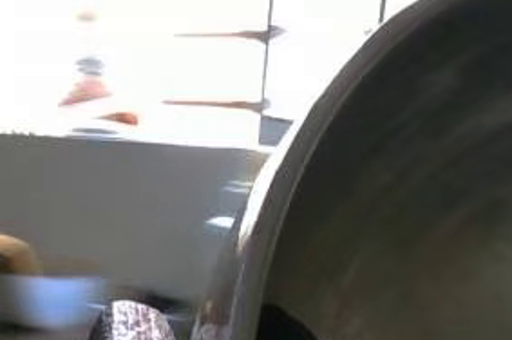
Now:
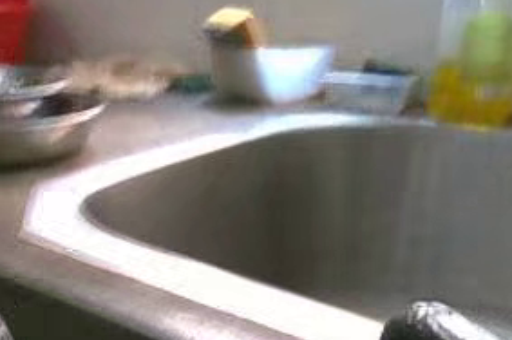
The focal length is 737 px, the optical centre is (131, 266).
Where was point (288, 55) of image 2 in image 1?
[60, 283]
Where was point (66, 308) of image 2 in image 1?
out of view
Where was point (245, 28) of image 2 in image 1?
[14, 255]
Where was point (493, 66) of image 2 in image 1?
hidden
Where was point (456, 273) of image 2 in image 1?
out of view
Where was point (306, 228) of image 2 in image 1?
out of view
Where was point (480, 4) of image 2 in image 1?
hidden
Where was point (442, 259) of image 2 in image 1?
out of view
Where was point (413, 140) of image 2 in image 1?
out of view
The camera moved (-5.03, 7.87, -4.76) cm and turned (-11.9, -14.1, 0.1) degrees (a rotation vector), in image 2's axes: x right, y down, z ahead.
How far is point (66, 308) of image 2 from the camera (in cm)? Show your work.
In image 1: out of view, so can't triangulate
Depth ≈ 30.0 cm
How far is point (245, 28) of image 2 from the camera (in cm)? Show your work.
In image 1: (14, 255)
Lens distortion: small
Corrected for the turn = (14, 255) rotated by (11.9, 14.1, -0.1) degrees = (196, 99)
Parallax in y = 99 - 28 = 71 px
Pixels from centre = 99 - 266 = -167 px
Depth = (focal length · move down - pixels from centre · move ahead) / parallax = (737 · 7.87 - (-167) · (-4.76)) / 71 = (5800.19 - 794.92) / 71 = 5005.27 / 71 = 70.5 cm
